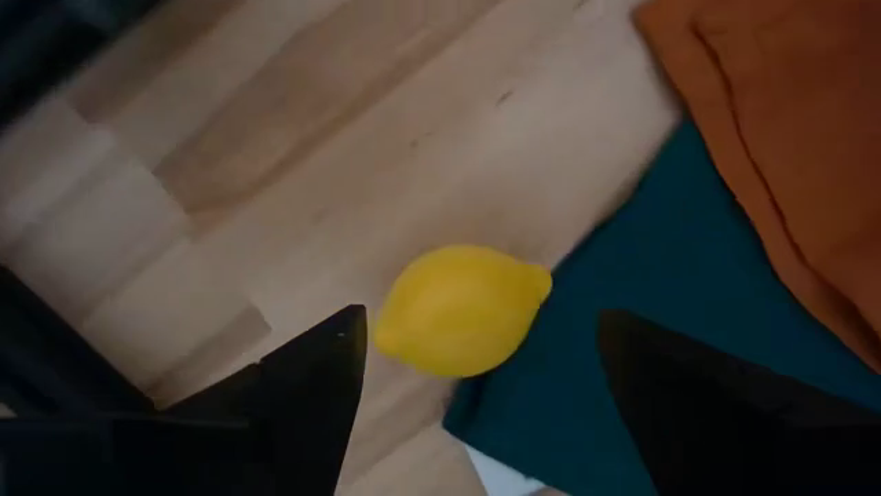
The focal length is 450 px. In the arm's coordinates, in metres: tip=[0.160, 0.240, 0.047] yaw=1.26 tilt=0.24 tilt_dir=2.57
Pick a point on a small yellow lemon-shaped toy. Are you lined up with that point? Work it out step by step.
Small yellow lemon-shaped toy: pixel (465, 296)
Spot straight below the gripper: (468, 298)
Offset right in the picture: about 0.000 m
Offset up in the picture: about 0.001 m
Picture right, in the arm's axes = (cos(yaw), sin(yaw)) = (cos(1.26), sin(1.26)) = (0.306, 0.952)
Picture up, in the arm's axes = (-sin(yaw), cos(yaw)) = (-0.952, 0.306)
Move = offset right * picture right + offset up * picture up = 0.000 * (0.306, 0.952) + 0.001 * (-0.952, 0.306) = (-0.001, 0.000) m
Goal = tip + move = (0.160, 0.240) + (-0.001, 0.000) = (0.159, 0.240) m
Length of the move = sqrt((-0.001)^2 + 0.000^2) = 0.001 m
Lined up (within 0.02 m)? 0.001 < 0.02, so yes
